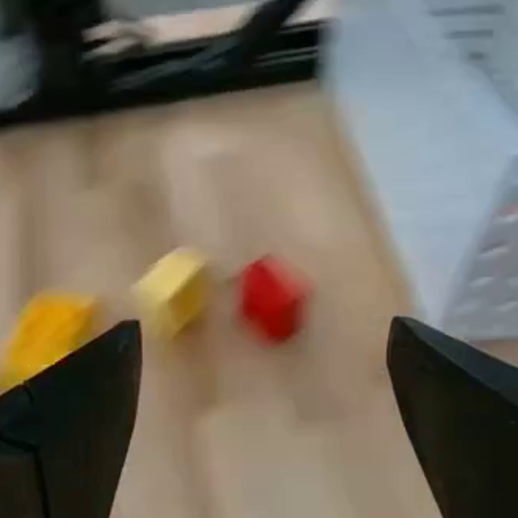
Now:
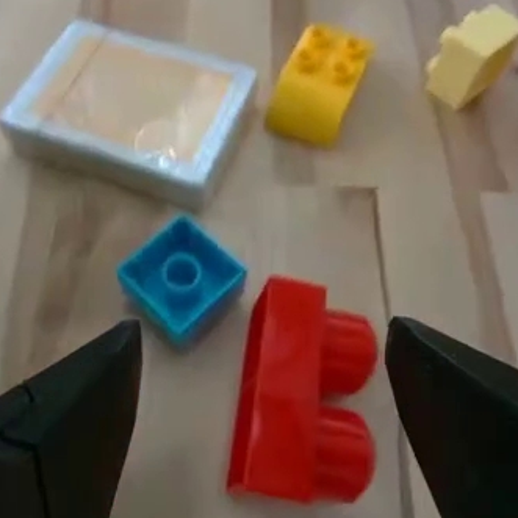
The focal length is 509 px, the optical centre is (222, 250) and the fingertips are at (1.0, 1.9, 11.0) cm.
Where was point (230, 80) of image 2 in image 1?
out of view
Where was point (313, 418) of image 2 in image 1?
out of view
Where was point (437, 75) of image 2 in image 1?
[143, 315]
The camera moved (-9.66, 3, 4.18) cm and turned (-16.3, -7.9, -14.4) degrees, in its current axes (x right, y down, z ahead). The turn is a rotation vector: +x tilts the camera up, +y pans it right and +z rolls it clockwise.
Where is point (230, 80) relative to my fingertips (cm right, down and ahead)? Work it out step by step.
In image 1: out of view, so can't triangulate
Depth by eye ≈ 21.4 cm
Right of the camera = (x - centre x) * depth / focal length = (230 - 222) * 21.4 / 509 = 0.3 cm
Down from the camera = (y - centre y) * depth / focal length = (80 - 250) * 21.4 / 509 = -7.1 cm
From the fingertips = (right, down, depth) - fingertips = (0.3, -7.1, 21.4) - (1.0, 1.9, 11.0) = (-0.7, -9.0, 10.4) cm
Would the fingertips close on that exact spot? no
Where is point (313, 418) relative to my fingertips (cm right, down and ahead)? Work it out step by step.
In image 1: out of view, so can't triangulate
Depth by eye ≈ 14.1 cm
Right of the camera = (x - centre x) * depth / focal length = (313 - 222) * 14.1 / 509 = 2.5 cm
Down from the camera = (y - centre y) * depth / focal length = (418 - 250) * 14.1 / 509 = 4.7 cm
From the fingertips = (right, down, depth) - fingertips = (2.5, 4.7, 14.1) - (1.0, 1.9, 11.0) = (1.5, 2.8, 3.1) cm
Would the fingertips close on that exact spot? no
